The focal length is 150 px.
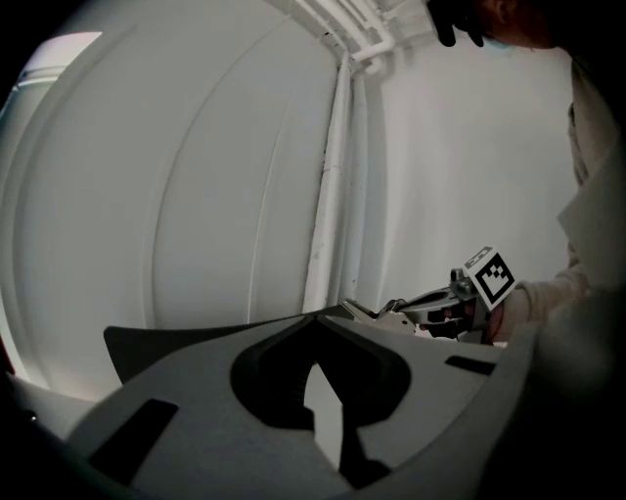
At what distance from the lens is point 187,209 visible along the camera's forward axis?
1.001 feet

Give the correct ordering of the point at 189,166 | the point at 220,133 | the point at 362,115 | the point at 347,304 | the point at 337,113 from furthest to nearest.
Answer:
the point at 362,115
the point at 337,113
the point at 220,133
the point at 189,166
the point at 347,304

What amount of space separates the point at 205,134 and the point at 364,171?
74.0 cm

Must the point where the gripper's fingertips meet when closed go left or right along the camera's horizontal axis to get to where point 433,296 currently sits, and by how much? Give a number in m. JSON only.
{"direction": "right", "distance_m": 0.215}

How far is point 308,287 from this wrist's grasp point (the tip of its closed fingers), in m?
0.489

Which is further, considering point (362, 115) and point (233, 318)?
point (362, 115)

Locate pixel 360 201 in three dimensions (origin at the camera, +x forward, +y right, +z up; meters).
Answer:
(0.726, 0.236, 0.245)

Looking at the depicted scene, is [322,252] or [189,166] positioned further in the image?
[322,252]

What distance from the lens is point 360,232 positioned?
727 mm

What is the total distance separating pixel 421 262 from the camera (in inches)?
28.84

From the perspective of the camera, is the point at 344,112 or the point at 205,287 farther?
the point at 344,112

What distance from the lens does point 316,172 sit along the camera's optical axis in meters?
0.605

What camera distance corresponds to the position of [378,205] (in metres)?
0.929

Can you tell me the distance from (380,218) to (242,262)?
33.60 inches

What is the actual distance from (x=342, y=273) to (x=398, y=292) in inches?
15.85

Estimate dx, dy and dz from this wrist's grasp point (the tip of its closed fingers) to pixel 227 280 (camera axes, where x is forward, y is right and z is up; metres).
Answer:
(0.284, -0.267, -0.042)

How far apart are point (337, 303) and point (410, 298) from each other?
44.7 centimetres

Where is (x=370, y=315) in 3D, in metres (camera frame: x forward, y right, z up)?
(0.232, 0.095, -0.116)

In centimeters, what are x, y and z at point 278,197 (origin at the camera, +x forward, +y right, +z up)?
(49.1, -12.8, 17.9)

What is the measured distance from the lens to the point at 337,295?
2.307 ft

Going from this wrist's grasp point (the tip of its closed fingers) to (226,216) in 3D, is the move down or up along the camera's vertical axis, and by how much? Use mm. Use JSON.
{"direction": "up", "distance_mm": 146}

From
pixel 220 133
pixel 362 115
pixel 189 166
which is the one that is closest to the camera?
pixel 189 166

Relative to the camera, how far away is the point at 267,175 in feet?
1.489

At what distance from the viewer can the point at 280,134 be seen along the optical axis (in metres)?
0.462

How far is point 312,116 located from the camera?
0.556m

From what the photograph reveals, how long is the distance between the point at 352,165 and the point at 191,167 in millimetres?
743

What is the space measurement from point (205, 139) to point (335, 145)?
49.8 cm
